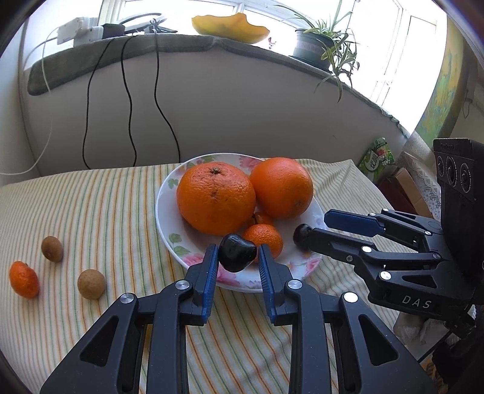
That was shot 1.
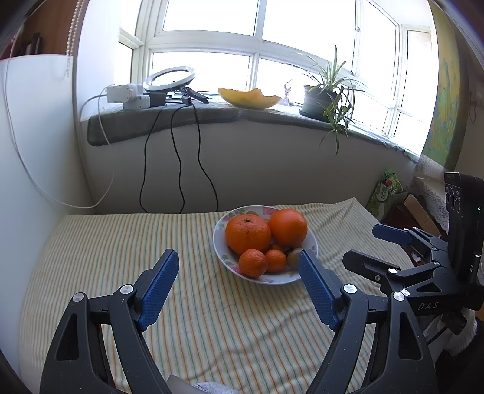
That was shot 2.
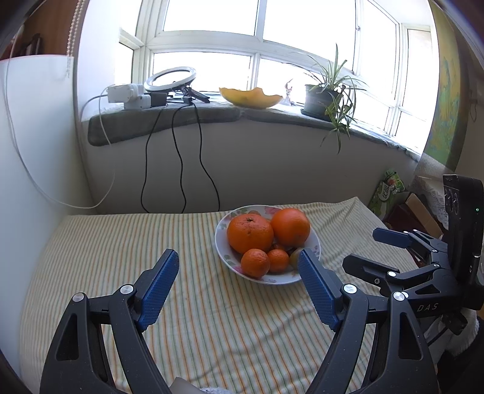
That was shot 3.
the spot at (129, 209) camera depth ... 19.5 in.
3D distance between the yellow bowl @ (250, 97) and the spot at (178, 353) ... 20.9 in.
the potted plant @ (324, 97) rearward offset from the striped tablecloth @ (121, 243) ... 8.1 in.
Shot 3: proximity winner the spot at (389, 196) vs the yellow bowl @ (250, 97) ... The yellow bowl @ (250, 97).
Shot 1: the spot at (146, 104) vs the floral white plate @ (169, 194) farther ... The spot at (146, 104).
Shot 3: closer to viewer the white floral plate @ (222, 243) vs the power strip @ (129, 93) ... The white floral plate.
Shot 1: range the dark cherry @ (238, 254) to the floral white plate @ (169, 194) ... 3.9 in.
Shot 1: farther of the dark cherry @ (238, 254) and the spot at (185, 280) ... The dark cherry @ (238, 254).
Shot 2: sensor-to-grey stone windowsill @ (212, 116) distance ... 16.9 in.
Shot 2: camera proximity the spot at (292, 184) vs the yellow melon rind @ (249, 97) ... The yellow melon rind @ (249, 97).
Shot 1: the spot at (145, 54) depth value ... 8.9 in.
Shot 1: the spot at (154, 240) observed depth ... 6.6 in.
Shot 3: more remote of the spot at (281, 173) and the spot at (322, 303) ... The spot at (281, 173).
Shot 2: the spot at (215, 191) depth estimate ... 22.2 in.
